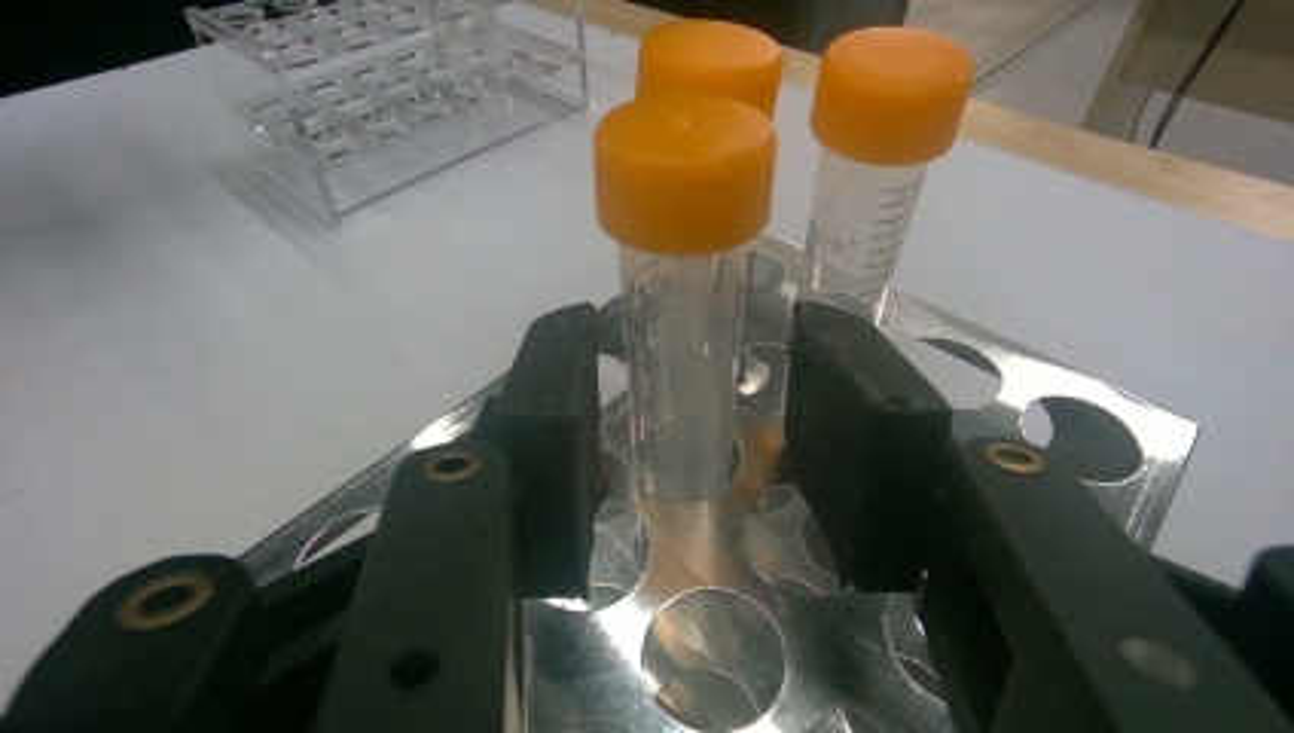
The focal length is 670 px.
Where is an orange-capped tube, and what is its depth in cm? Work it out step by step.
Position in the image: (706, 56)
Opposite edges: (643, 52), (778, 74)
Size in the image = √((778 − 643)² + (74 − 52)²) = 137 px
True size ≈ 1.9 cm
Distance = focal length × true size ÷ size in the image = 670 × 1.9 ÷ 137 = 9.3 cm
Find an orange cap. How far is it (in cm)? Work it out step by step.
Position in the image: (895, 71)
Opposite edges: (818, 77), (960, 112)
Size in the image = √((960 − 818)² + (112 − 77)²) = 146 px
True size ≈ 2.0 cm
Distance = focal length × true size ÷ size in the image = 670 × 2.0 ÷ 146 = 9.2 cm
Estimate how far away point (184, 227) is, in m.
0.294
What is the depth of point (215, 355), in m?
0.235
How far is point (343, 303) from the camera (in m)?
0.254
